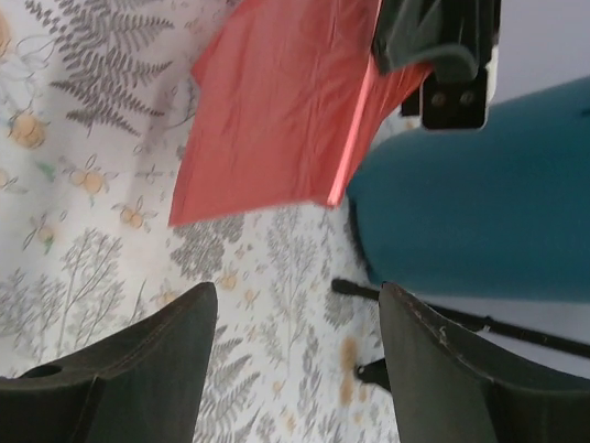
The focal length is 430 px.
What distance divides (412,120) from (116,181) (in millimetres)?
541

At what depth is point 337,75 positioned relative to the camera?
6.19 inches

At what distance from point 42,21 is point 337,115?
20.8 cm

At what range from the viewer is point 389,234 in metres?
0.471

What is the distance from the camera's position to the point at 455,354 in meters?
0.084

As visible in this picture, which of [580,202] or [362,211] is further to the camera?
[362,211]

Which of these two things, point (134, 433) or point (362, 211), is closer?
point (134, 433)

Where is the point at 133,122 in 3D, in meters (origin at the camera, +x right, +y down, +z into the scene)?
(-0.109, -0.067, 0.296)

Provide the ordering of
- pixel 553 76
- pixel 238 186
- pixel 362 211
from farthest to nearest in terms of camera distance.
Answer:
pixel 553 76
pixel 362 211
pixel 238 186

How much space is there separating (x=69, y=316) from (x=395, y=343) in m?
0.204

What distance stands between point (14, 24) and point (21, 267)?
134 millimetres

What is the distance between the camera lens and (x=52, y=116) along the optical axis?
25.3cm

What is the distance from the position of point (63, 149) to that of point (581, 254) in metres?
0.399

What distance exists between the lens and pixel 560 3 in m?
0.662

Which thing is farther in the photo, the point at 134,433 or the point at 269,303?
the point at 269,303

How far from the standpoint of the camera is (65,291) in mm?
247

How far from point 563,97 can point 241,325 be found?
347mm

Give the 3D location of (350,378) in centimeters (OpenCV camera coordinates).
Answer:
(6.3, 17.8, 48.2)

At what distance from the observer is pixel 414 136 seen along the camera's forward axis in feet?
1.598

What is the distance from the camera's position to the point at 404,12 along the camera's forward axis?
15.2cm

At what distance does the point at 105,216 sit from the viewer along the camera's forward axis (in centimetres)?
27.2

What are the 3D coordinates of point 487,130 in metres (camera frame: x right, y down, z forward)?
(0.186, -0.088, 0.417)

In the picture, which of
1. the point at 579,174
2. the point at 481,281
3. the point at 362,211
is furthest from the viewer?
the point at 362,211
